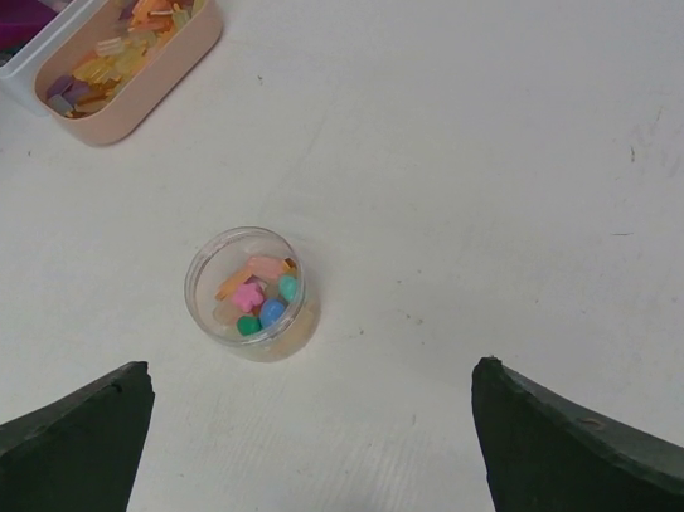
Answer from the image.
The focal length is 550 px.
- measured fingertip distance to the orange container @ (100, 128): 0.423m
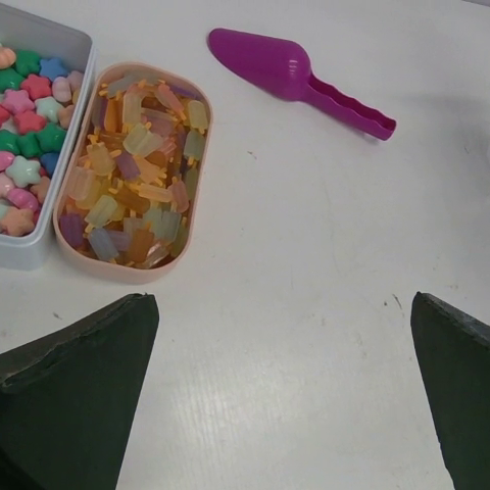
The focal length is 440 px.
- measured fingertip distance to the magenta scoop @ (268, 60): 0.387m
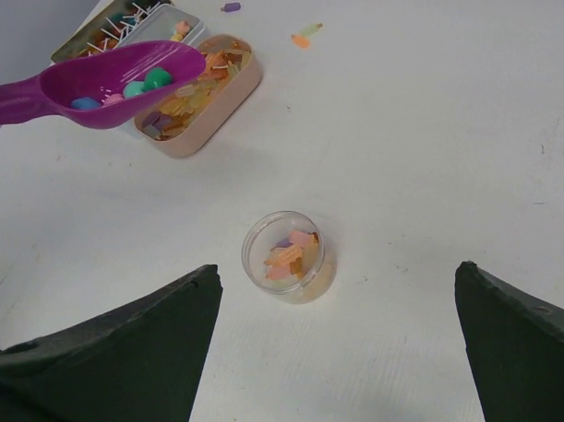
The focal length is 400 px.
- measured fingertip distance to the magenta scoop @ (95, 76): 0.295m
